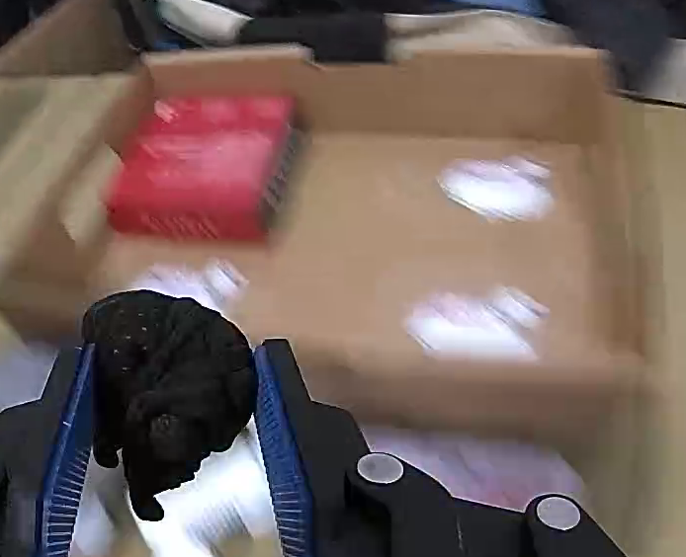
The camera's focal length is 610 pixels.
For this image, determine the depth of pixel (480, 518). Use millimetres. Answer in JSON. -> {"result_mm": 82}
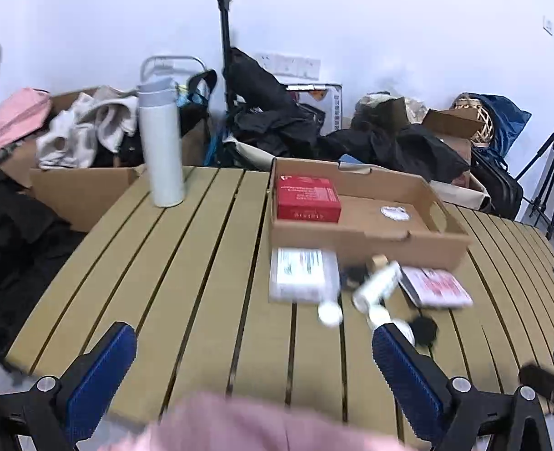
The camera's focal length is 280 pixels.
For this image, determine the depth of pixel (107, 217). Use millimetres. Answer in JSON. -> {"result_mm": 443}
